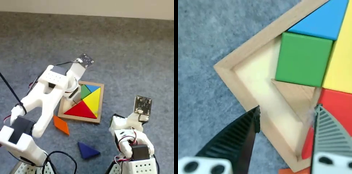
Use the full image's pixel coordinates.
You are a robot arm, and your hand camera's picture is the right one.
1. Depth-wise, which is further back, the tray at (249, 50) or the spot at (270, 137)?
the spot at (270, 137)
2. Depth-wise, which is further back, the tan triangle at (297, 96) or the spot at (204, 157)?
the tan triangle at (297, 96)
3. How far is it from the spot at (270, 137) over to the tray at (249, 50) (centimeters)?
8 centimeters
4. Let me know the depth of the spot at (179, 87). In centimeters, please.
15 centimeters
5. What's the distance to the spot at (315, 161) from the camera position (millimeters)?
74 millimeters
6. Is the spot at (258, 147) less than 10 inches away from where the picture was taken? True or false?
true
